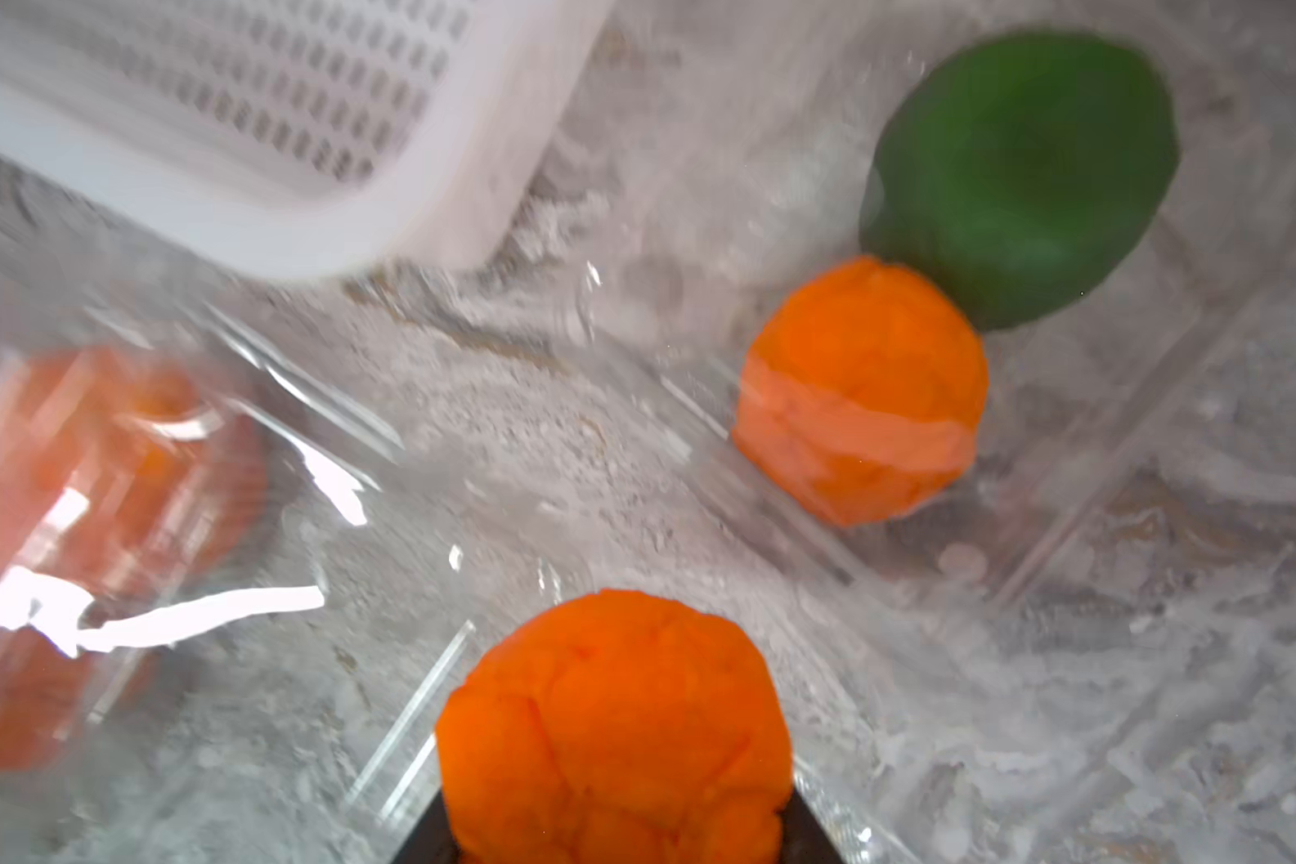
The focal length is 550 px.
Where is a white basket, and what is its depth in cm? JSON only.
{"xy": [320, 132], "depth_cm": 21.4}
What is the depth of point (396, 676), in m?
0.203
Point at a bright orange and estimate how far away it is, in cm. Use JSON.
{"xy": [614, 742], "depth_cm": 6.9}
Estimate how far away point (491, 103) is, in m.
0.099
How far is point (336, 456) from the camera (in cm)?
21.1
